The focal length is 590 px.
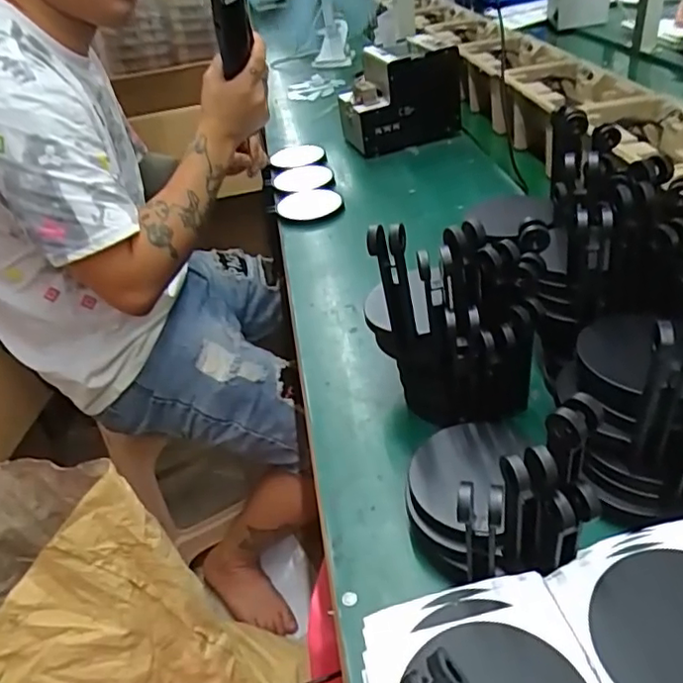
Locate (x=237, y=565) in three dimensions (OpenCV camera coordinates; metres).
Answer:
(-0.202, 0.434, 1.149)

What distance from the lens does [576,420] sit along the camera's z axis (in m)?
0.31

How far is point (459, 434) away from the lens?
44.1 cm

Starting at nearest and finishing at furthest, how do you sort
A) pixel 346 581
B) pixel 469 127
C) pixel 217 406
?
pixel 346 581 < pixel 217 406 < pixel 469 127

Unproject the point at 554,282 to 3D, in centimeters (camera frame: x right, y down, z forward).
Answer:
(17.5, -4.8, 48.7)

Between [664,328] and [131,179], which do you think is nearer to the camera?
[664,328]

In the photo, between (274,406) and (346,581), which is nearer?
(346,581)

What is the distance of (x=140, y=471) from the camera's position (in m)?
1.06

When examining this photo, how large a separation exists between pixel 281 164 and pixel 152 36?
5.714 ft

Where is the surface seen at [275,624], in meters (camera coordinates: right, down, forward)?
(-0.127, 0.544, 1.143)

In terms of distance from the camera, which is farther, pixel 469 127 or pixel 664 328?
pixel 469 127

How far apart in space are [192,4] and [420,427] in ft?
7.24

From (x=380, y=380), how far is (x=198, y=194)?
0.38 meters

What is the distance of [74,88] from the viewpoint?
0.73 meters

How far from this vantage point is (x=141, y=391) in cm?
90.7

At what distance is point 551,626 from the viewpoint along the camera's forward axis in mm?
315

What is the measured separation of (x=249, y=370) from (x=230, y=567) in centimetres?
46.1

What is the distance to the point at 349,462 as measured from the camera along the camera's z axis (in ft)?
1.62

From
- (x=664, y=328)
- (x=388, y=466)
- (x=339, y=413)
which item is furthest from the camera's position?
(x=339, y=413)

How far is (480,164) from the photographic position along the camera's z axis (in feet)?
3.01

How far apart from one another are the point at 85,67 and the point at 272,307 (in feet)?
1.67

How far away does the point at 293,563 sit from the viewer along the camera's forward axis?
4.070 ft

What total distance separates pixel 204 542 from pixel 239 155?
73.8 centimetres
